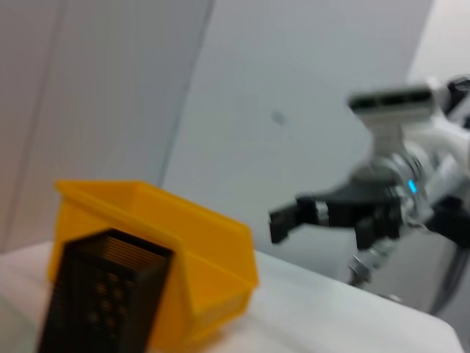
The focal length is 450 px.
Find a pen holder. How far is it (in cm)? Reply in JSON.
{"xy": [102, 295], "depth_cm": 35.2}
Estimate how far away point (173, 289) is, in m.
0.412
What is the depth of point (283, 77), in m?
0.856
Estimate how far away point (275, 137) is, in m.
0.869
